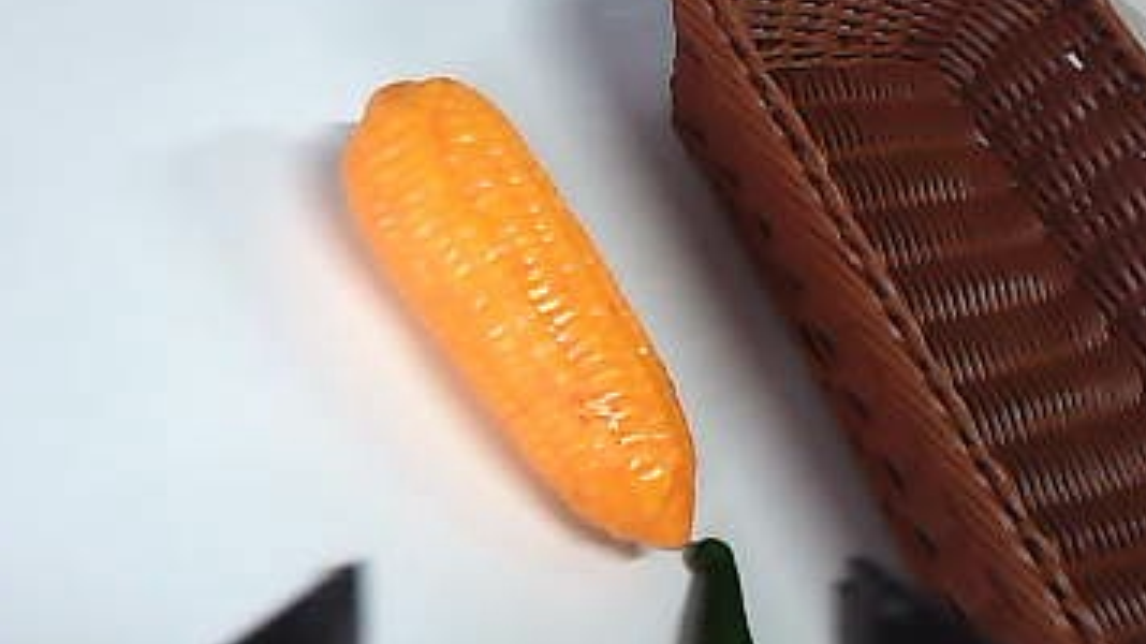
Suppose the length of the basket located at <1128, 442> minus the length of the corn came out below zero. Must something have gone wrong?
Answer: yes
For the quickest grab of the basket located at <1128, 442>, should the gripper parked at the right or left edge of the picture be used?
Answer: right
